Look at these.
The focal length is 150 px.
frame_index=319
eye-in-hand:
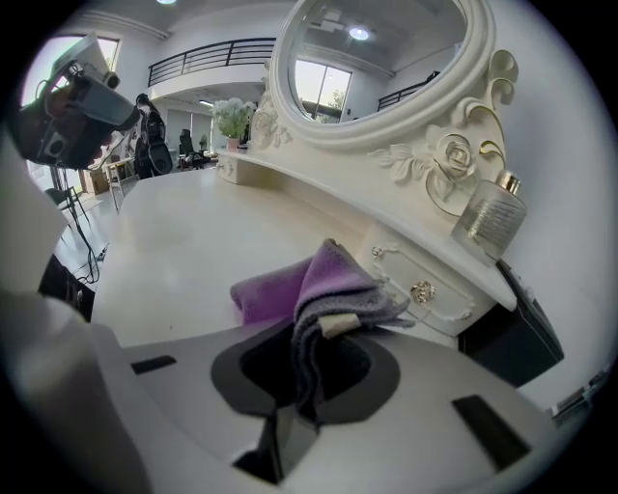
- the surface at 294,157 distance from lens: 35.1cm.
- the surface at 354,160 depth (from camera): 25.0cm.
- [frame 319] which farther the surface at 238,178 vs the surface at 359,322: The surface at 238,178.
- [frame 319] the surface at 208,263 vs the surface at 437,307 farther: The surface at 208,263.
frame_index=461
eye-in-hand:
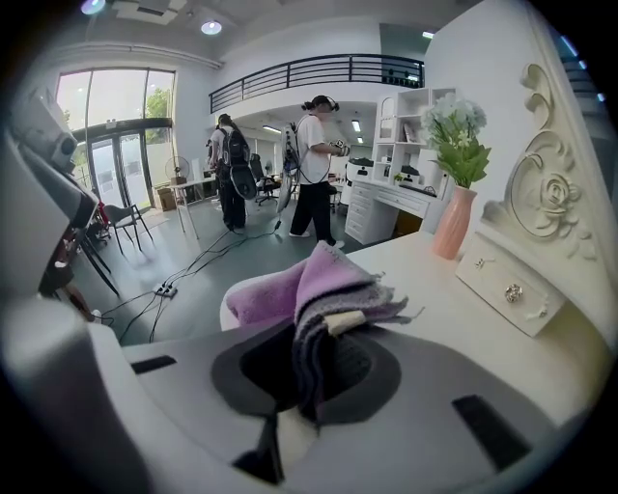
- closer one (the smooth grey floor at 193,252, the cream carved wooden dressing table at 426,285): The cream carved wooden dressing table.
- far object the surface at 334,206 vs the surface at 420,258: The surface at 334,206.
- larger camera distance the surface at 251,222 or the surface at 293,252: The surface at 251,222.
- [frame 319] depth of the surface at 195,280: 13.2cm.
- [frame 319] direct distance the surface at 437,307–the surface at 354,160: 26.8cm.
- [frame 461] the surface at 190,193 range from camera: 304.7cm.
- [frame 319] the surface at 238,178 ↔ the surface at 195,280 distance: 34.1cm.
